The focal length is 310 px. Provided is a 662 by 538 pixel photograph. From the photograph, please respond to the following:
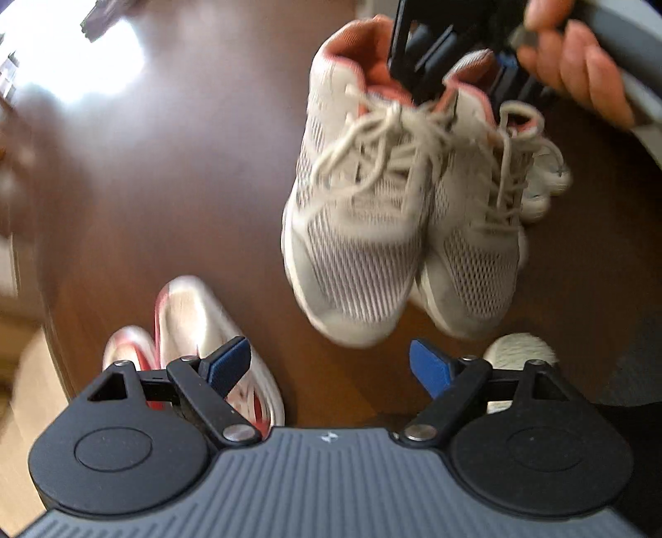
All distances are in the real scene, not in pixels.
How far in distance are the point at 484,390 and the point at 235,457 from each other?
7.3 centimetres

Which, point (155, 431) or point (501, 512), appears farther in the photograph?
point (155, 431)

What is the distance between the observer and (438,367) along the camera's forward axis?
11.1 centimetres

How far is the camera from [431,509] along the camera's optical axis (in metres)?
0.039

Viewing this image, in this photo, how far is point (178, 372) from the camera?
88 mm

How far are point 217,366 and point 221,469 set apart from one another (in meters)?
0.065

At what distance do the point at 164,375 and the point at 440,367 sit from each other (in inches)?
3.93

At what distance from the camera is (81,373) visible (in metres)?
0.430

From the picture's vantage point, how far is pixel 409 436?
6.0cm

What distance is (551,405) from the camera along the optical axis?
62mm

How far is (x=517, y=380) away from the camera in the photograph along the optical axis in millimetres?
86

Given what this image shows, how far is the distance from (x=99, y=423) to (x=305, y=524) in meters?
0.055

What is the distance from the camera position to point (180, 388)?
78mm

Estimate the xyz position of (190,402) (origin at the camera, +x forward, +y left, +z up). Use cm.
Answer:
(7.2, 3.9, -3.5)

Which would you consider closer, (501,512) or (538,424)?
(501,512)

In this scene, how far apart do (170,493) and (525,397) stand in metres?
0.089

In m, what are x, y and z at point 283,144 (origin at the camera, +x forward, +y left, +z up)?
(0.458, 0.080, 0.209)

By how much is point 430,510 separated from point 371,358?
34.9cm

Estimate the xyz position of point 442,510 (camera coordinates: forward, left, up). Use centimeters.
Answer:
(3.9, -1.8, -4.0)

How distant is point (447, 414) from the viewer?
0.068 metres
